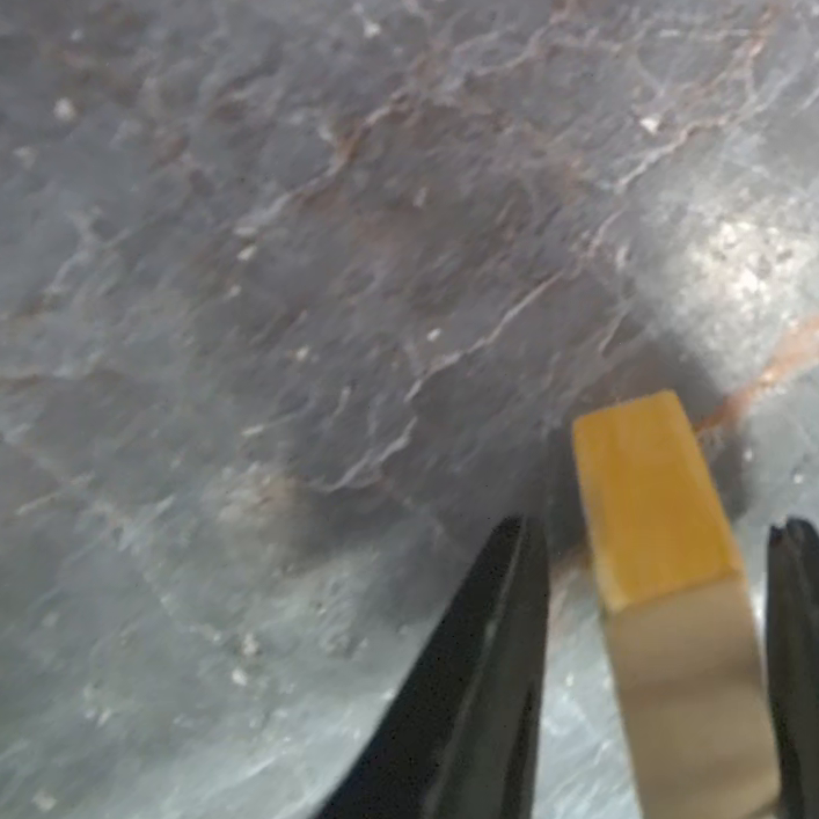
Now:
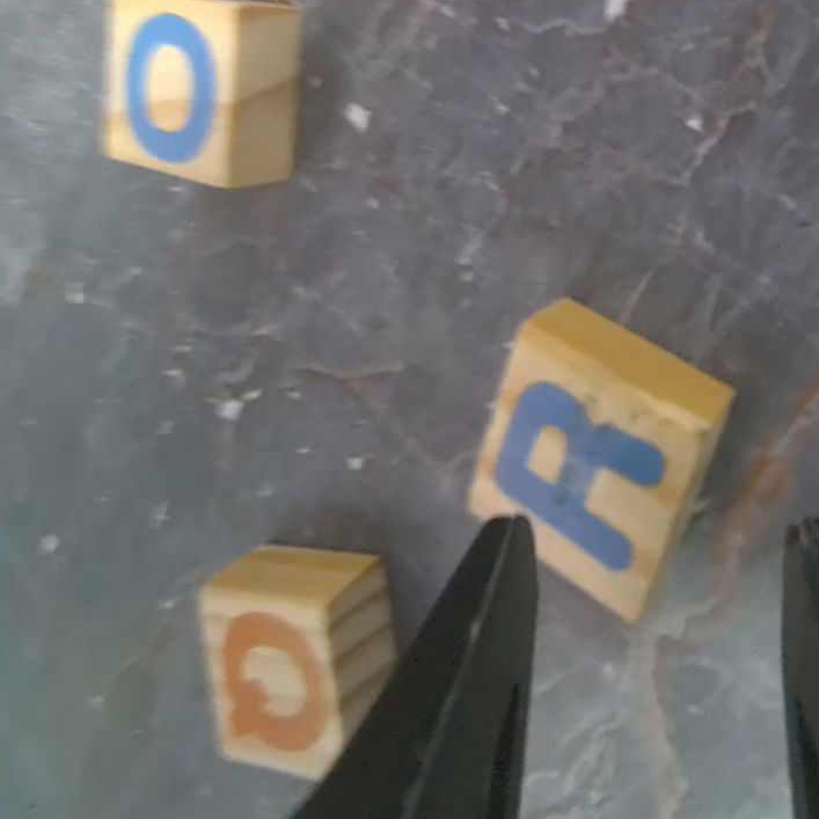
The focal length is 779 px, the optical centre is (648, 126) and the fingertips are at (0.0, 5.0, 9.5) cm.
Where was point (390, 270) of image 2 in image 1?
[81, 223]
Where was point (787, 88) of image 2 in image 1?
[765, 113]
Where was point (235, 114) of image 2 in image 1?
out of view
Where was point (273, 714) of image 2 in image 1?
out of view
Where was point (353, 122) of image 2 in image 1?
out of view
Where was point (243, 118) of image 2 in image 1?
out of view
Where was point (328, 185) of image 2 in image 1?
out of view
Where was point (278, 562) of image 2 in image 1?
out of view
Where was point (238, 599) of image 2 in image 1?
out of view
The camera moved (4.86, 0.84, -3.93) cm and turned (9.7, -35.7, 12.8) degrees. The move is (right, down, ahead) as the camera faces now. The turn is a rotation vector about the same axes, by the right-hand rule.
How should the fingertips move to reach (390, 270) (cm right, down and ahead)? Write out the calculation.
In image 1: (81, 223)
Lens distortion: small
Without the rotation = (81, 223) rotated by (-9.7, 35.7, -12.8) degrees = (674, 388)
Disparity in x = 674 - 390 = 284 px
Pixels from centre = 674 - 648 = 26 px
Depth = (focal length * move right - pixels from centre * move ahead) / disparity = (779 * 4.86 - 26 * (-3.93)) / 284 = (3785.94 - (-102.18)) / 284 = 3888.12 / 284 = 13.7 cm
Right of the camera = (x - centre x) * depth / focal length = (390 - 648) * 13.7 / 779 = -4.5 cm
Down from the camera = (y - centre y) * depth / focal length = (270 - 126) * 13.7 / 779 = 2.5 cm
Offset = (right, down, depth) - fingertips = (-4.5, 2.5, 13.7) - (0.0, 5.0, 9.5) = (-4.5, -2.5, 4.2) cm
Would the fingertips close on that exact spot? no
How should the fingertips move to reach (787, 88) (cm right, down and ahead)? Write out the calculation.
In image 1: (765, 113)
Lens distortion: small
Without the rotation = (765, 113) rotated by (-9.7, 35.7, -12.8) degrees = (1417, 164)
Disparity in x = 1417 - 787 = 630 px
Pixels from centre = 1417 - 648 = 769 px
Depth = (focal length * move right - pixels from centre * move ahead) / disparity = (779 * 4.86 - 769 * (-3.93)) / 630 = (3785.94 - (-3022.17)) / 630 = 6808.11 / 630 = 10.8 cm
Right of the camera = (x - centre x) * depth / focal length = (787 - 648) * 10.8 / 779 = 1.9 cm
Down from the camera = (y - centre y) * depth / focal length = (88 - 126) * 10.8 / 779 = -0.5 cm
Offset = (right, down, depth) - fingertips = (1.9, -0.5, 10.8) - (0.0, 5.0, 9.5) = (1.9, -5.5, 1.3) cm
Would the fingertips close on that exact spot? no
